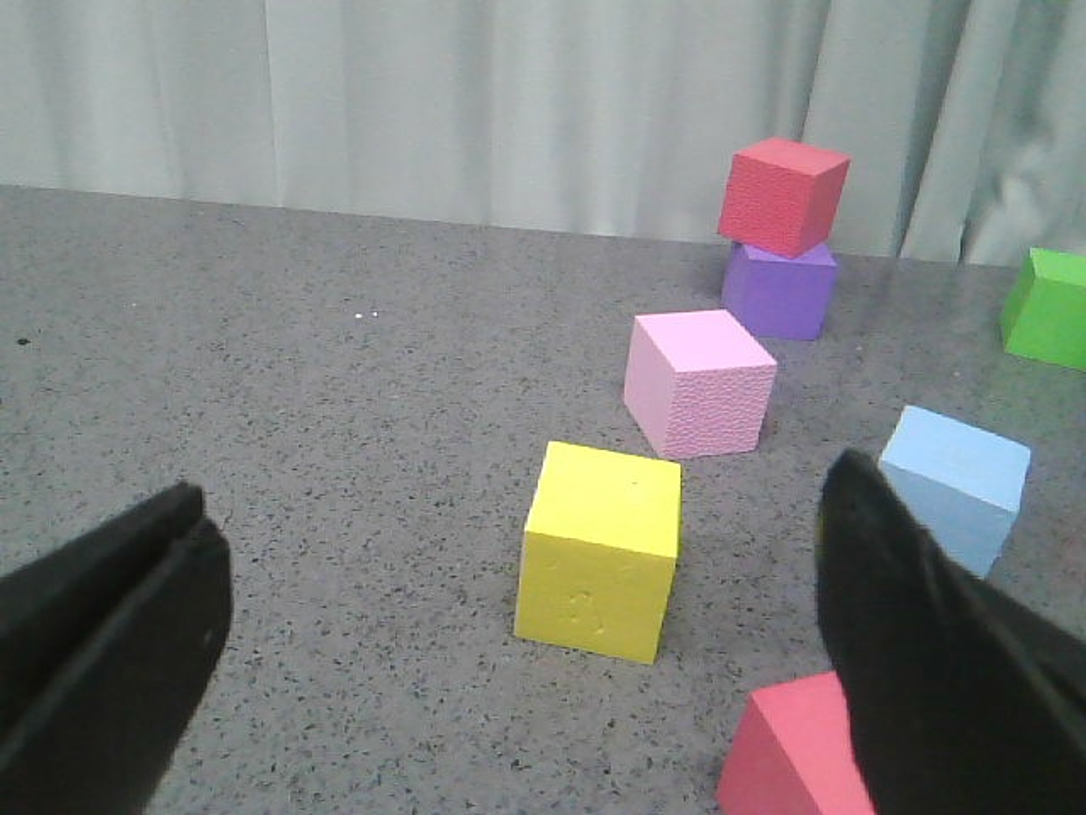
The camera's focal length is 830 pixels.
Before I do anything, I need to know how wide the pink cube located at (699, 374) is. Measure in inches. 3in.
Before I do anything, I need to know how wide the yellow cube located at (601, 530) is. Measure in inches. 2in.
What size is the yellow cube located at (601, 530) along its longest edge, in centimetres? 8cm.
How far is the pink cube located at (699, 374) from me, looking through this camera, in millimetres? 442mm.
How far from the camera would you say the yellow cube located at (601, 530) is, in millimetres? 327mm.
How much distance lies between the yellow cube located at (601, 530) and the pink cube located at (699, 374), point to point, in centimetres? 14cm.
